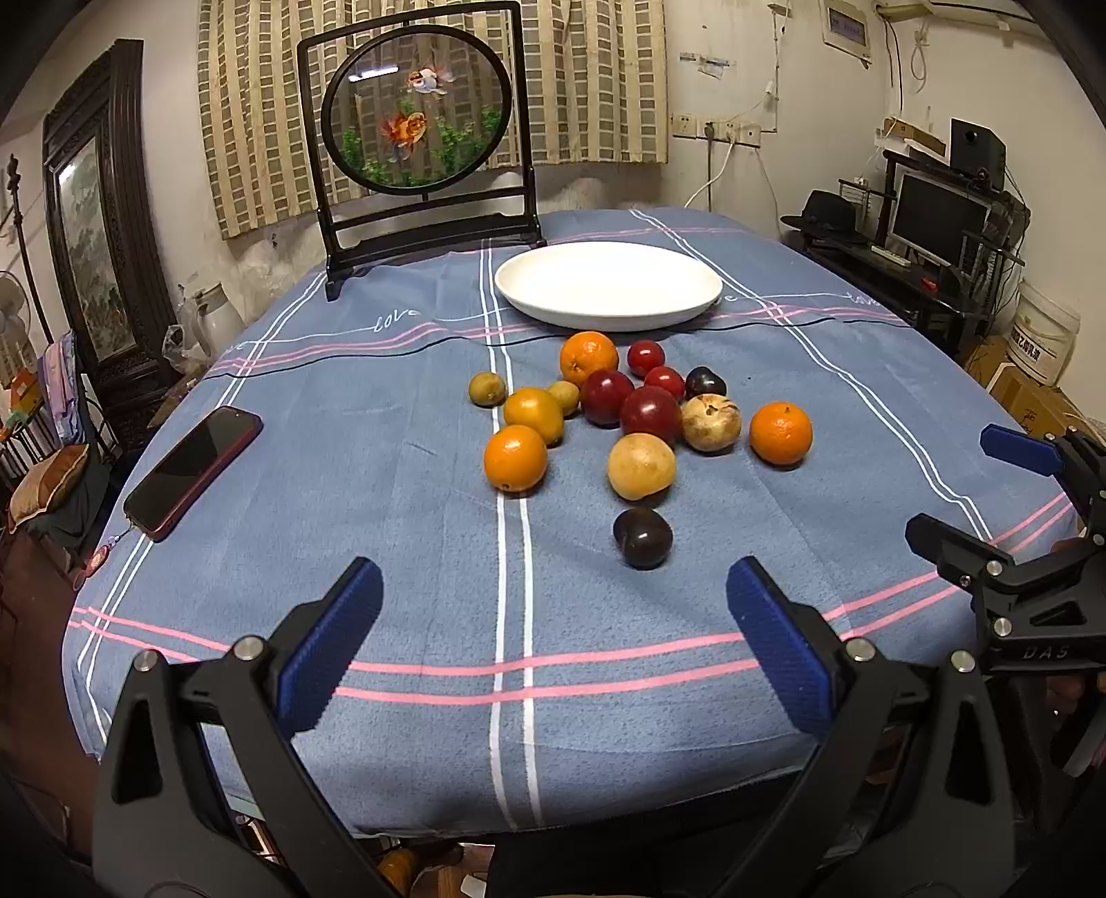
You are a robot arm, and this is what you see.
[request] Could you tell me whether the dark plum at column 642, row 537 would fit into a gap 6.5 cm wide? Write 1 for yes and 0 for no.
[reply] 1
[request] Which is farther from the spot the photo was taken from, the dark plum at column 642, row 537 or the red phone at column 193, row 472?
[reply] the red phone
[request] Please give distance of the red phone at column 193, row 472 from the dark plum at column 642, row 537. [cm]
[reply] approximately 36.0 cm
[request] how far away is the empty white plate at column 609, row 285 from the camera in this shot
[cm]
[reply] approximately 48.6 cm
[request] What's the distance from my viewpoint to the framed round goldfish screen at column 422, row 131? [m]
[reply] approximately 0.508 m
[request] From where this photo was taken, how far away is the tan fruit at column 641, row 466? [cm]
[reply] approximately 22.4 cm
